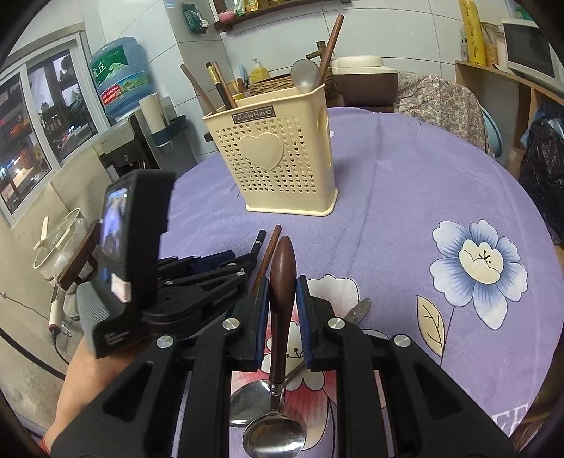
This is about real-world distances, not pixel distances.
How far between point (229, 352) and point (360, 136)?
46.2cm

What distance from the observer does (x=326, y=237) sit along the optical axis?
248 mm

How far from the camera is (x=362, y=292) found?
0.611 ft

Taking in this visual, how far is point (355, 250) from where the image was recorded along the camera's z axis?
0.733 feet

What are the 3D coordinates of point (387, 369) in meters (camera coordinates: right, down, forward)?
(0.039, 0.053, 0.061)

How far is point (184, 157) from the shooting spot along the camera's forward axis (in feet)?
3.175

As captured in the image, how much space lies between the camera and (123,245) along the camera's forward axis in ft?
0.296

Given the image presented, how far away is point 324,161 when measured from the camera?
232mm

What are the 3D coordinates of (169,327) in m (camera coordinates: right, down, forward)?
(-0.061, 0.054, 0.096)

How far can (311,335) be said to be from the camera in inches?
2.86

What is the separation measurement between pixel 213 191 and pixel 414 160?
1.218ft

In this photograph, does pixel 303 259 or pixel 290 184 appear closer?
pixel 303 259

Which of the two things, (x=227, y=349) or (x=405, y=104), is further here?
(x=405, y=104)

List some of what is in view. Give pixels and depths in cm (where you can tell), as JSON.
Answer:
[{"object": "water dispenser", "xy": [120, 106]}, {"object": "wooden-handled spoon", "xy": [281, 282], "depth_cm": 11.6}]

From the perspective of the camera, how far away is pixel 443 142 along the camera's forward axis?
33.1cm

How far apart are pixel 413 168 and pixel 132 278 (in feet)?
1.235

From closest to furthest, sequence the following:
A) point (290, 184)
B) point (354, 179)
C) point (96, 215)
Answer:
point (290, 184), point (354, 179), point (96, 215)

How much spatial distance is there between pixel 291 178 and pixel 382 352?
0.712 feet
